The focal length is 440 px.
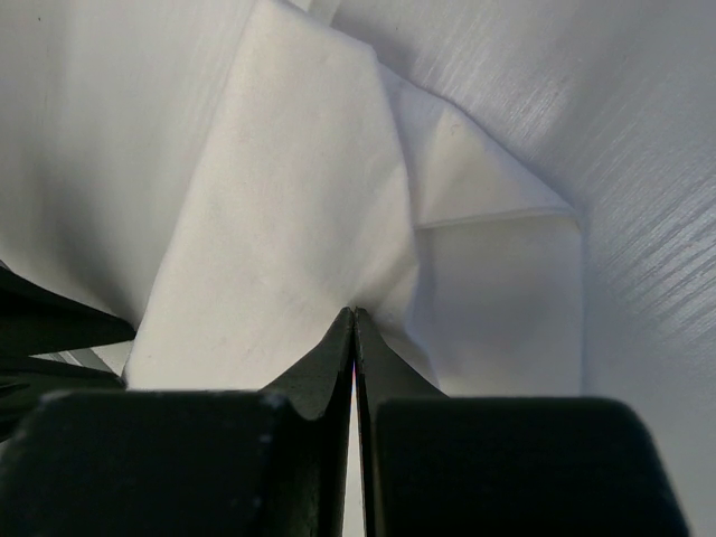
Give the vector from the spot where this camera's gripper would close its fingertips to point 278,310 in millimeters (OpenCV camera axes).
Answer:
(-27, -2, 12)

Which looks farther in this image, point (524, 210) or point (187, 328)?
point (187, 328)

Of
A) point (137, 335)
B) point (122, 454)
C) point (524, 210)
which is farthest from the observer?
point (137, 335)

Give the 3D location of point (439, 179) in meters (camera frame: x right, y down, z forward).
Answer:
(0.022, -0.024, 0.119)

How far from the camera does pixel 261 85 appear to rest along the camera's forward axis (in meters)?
0.135

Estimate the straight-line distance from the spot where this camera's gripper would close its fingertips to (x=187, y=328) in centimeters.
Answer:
8.1

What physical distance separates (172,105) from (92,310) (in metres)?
0.110

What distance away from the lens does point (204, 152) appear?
15.4cm

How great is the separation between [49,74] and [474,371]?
20.6cm

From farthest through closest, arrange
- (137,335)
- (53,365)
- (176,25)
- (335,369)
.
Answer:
1. (137,335)
2. (53,365)
3. (176,25)
4. (335,369)

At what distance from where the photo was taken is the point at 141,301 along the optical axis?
0.207 metres

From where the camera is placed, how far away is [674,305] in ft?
0.350

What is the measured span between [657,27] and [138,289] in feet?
0.691

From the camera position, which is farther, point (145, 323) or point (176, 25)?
point (145, 323)

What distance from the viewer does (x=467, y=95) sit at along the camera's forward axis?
0.112 meters

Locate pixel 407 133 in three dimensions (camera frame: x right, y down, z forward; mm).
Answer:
(13, -36, 119)

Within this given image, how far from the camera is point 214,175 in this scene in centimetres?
15.5

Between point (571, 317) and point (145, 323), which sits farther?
point (145, 323)

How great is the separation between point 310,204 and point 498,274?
0.062m

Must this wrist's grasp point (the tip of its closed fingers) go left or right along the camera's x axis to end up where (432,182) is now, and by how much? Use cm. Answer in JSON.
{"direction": "right", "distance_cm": 2.3}

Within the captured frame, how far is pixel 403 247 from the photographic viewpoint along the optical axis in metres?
0.130

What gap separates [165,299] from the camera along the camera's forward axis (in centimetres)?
18.6

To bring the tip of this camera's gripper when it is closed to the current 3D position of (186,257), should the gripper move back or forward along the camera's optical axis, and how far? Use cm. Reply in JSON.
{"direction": "forward", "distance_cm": 2.4}

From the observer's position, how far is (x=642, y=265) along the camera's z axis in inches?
4.21

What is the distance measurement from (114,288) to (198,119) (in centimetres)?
10.7

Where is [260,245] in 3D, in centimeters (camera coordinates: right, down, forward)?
(-3.5, -0.8, 15.5)

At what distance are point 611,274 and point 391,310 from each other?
62mm
